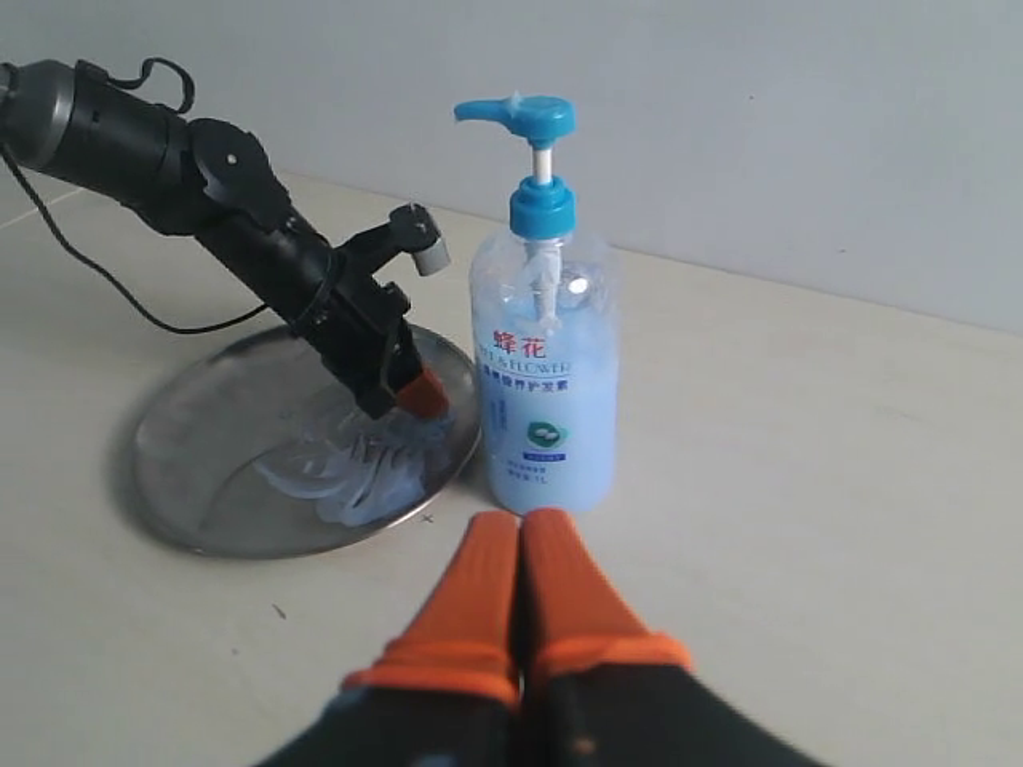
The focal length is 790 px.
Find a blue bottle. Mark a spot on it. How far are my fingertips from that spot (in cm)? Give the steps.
Where the fingertips would meet: pixel (520, 576), depth ≈ 12.0 cm
Blue bottle: pixel (545, 278), depth ≈ 42.1 cm
Ahead = object depth - fingertip depth = 42.1 - 12.0 = 30.1 cm
Right of the fingertips ≈ 1.8 cm
Down from the fingertips ≈ -7.5 cm
Total distance = sqrt(ahead^2 + right^2 + down^2) = sqrt(30.1^2 + 1.8^2 + (-7.5)^2) = 31.1 cm
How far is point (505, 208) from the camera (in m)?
0.829
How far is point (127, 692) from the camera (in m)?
0.437
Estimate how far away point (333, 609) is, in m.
0.471
